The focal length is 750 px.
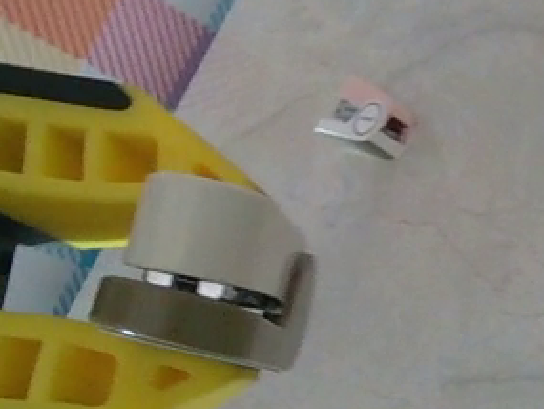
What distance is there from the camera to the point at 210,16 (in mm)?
753

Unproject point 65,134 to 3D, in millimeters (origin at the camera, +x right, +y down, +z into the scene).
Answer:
(-40, -14, 155)

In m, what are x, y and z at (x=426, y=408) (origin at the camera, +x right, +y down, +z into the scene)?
(0.073, 0.095, 0.348)

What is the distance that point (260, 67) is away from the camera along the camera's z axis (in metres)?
0.606

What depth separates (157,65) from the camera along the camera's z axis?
742 millimetres

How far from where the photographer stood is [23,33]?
0.681 m

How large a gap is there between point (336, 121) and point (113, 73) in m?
0.339

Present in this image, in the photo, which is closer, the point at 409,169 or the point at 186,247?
the point at 186,247

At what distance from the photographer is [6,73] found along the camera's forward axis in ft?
0.508

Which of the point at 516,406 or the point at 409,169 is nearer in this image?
the point at 516,406

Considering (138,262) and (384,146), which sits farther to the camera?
(384,146)

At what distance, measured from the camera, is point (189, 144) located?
0.156 meters

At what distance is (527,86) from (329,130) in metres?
0.125

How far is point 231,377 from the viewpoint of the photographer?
14.5 cm

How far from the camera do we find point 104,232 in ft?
0.537

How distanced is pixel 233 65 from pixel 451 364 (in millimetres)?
371

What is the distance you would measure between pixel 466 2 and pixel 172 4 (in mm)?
369

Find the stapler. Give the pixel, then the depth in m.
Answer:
[201,278], 0.123 m
